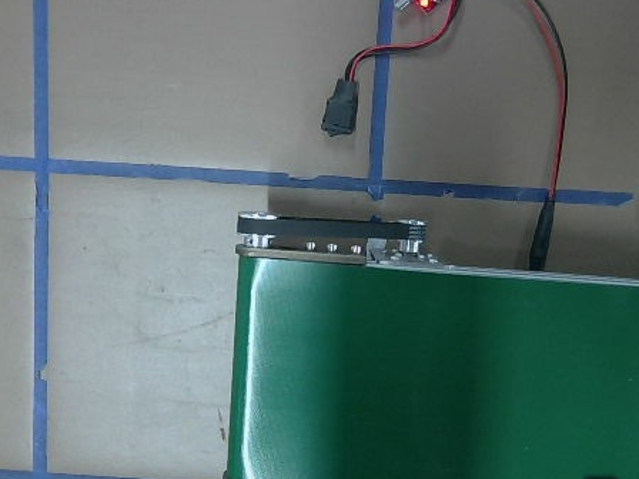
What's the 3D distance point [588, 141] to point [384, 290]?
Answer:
roughly 19.0 cm
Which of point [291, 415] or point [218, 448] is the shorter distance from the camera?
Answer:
point [291, 415]
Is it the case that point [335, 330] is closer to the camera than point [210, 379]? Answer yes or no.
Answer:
yes
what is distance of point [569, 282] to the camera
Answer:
roughly 40.8 cm
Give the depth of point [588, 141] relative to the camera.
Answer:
roughly 46.9 cm
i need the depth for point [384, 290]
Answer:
roughly 40.8 cm
